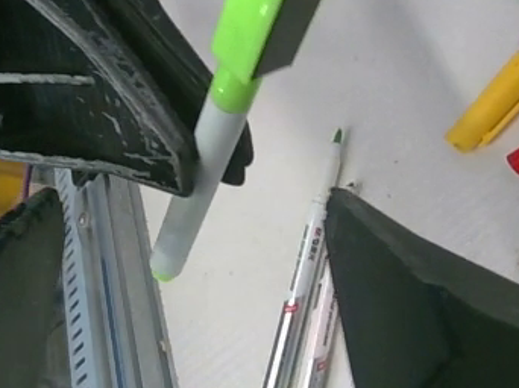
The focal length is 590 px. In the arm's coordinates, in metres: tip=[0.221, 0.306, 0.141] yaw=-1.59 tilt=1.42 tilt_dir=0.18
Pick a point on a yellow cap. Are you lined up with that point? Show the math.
Yellow cap: at (518, 84)
Where the gripper would land if it went straight down: (195, 199)
Offset right in the picture ~ 0.039 m
Offset up in the picture ~ 0.057 m
Picture right, in the arm's axes = (cos(yaw), sin(yaw)) = (cos(-1.59), sin(-1.59)) = (-0.019, -1.000)
Picture up, in the arm's axes = (-sin(yaw), cos(yaw)) = (1.000, -0.019)
Move = offset right * picture right + offset up * picture up = 0.039 * (-0.019, -1.000) + 0.057 * (1.000, -0.019) = (0.056, -0.040) m
New position = tip + move = (0.221, 0.306) + (0.056, -0.040) = (0.277, 0.266) m
Length of the move = sqrt(0.056**2 + (-0.040)**2) = 0.069 m
Lined up (within 0.02 m)? 0.069 >= 0.02, so no
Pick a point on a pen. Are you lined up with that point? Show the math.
Pen: at (292, 323)
Where the gripper would land if it went straight down: (195, 199)
Offset right in the picture ~ -0.083 m (measured in the arm's xy plane; from this camera angle, the point appears right of the landing spot)
Offset up in the picture ~ -0.014 m
Picture right, in the arm's axes = (cos(yaw), sin(yaw)) = (cos(-1.59), sin(-1.59)) = (-0.019, -1.000)
Picture up, in the arm's axes = (-sin(yaw), cos(yaw)) = (1.000, -0.019)
Move = offset right * picture right + offset up * picture up = -0.083 * (-0.019, -1.000) + (-0.014) * (1.000, -0.019) = (-0.012, 0.083) m
New position = tip + move = (0.221, 0.306) + (-0.012, 0.083) = (0.209, 0.389) m
Length of the move = sqrt((-0.012)**2 + 0.083**2) = 0.084 m
Lined up (within 0.02 m)? 0.084 >= 0.02, so no
